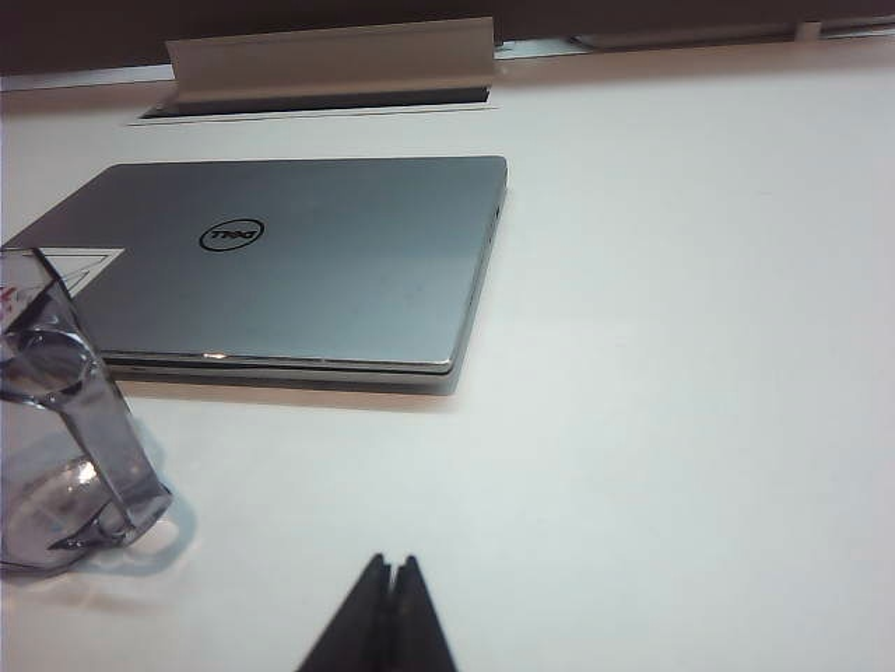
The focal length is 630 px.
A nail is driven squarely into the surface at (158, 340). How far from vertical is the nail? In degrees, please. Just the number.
2
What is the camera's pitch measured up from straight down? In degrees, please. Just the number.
52
